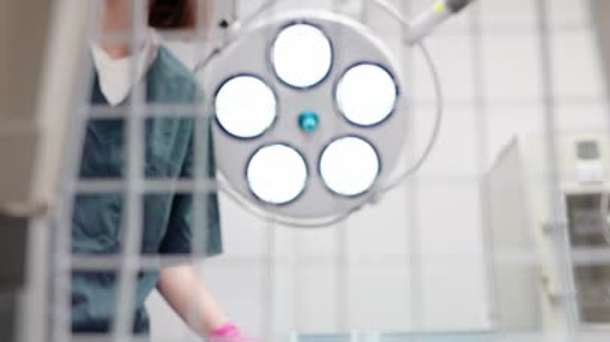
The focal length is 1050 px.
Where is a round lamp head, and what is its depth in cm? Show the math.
Position in the image: (306, 115)
Edges: (300, 12), (312, 219)
Apparent size = √((312 - 300)² + (219 - 12)²) = 207 px
True size ≈ 41.1 cm
Depth = focal length · true size / apparent size = 1050 · 41.1 / 207 = 208.5 cm
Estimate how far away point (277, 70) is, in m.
2.109
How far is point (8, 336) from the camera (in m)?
1.190
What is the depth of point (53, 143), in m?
1.206
